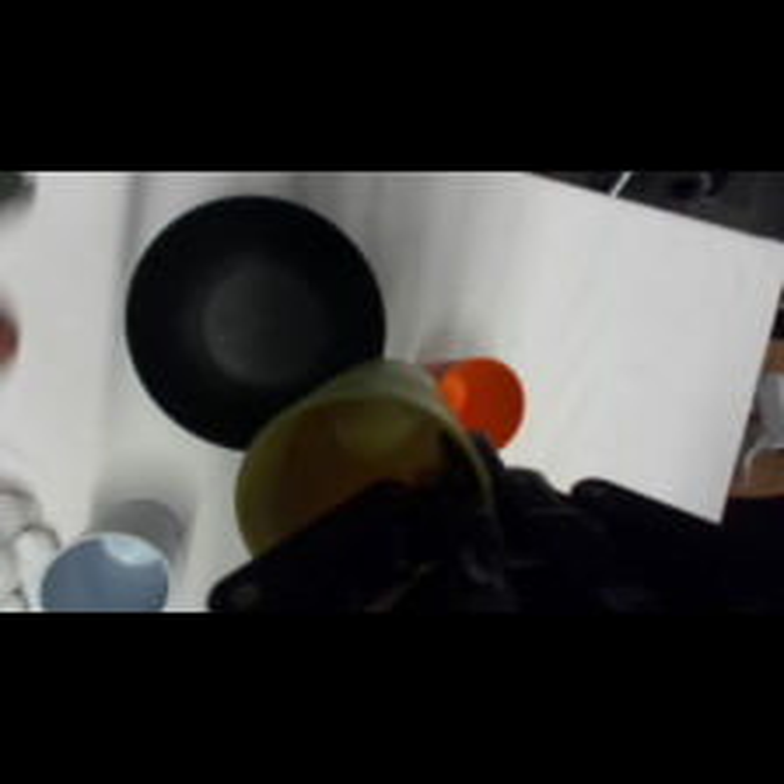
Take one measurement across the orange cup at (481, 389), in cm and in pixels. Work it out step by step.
Physical size ~ 7.7 cm
Opposite edges: (461, 361), (512, 432)
Size in pixels = sqrt((512 - 461)**2 + (432 - 361)**2) = 87 px
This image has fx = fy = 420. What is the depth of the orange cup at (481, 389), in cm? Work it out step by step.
Distance from the camera = focal length * physical size / size in pixels = 420 * 7.7 / 87 = 37.2 cm
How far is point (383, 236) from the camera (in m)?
0.371
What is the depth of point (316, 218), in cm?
30.1
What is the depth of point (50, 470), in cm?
33.0
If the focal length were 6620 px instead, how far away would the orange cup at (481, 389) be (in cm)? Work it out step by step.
Distance from the camera = focal length * physical size / size in pixels = 6620 * 7.7 / 87 = 585.9 cm
